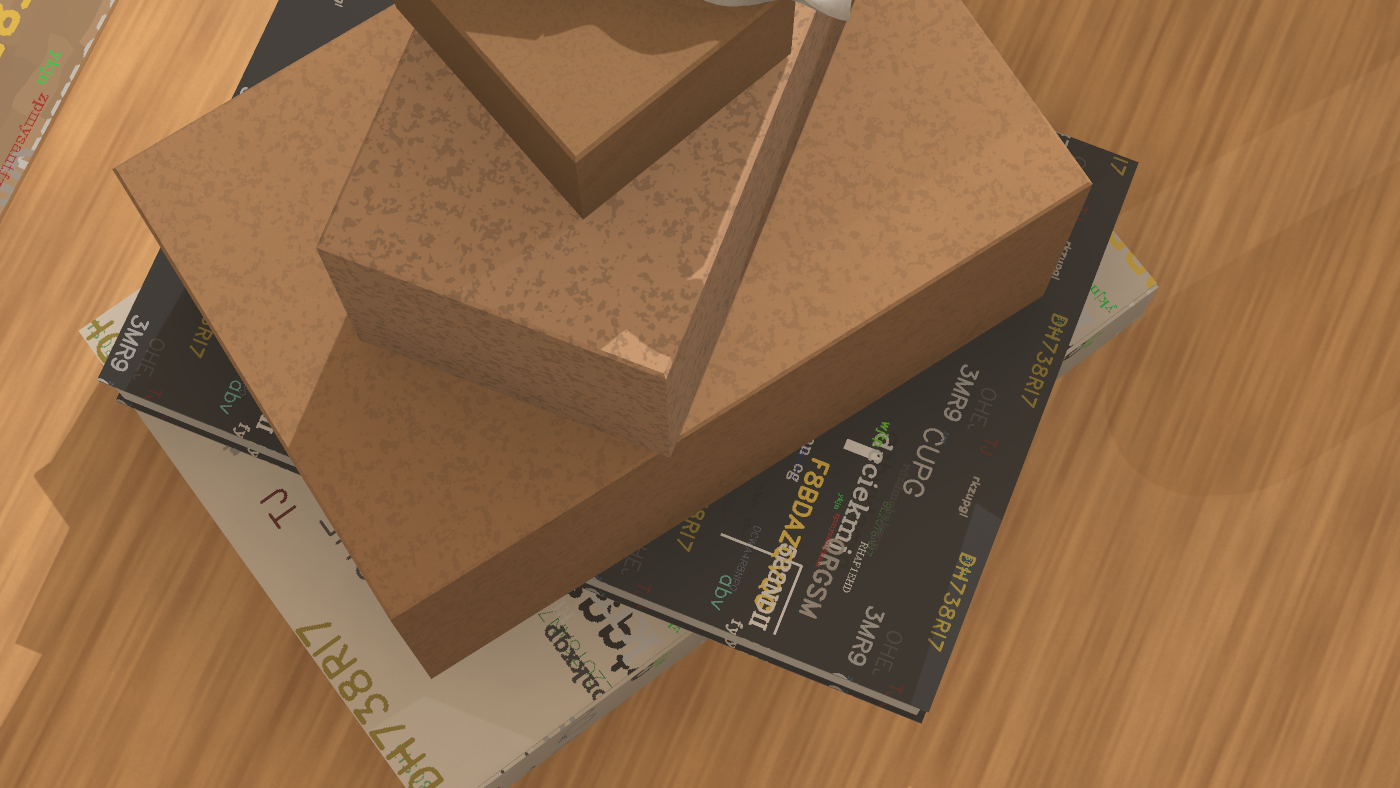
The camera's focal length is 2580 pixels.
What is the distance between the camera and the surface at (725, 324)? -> 589 mm
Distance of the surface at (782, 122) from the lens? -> 550 mm
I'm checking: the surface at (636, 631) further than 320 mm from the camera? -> Yes
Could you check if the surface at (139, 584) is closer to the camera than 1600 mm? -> Yes
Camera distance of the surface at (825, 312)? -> 589 mm
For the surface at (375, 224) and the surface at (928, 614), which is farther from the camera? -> The surface at (928, 614)
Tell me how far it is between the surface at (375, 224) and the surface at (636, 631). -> 198 mm
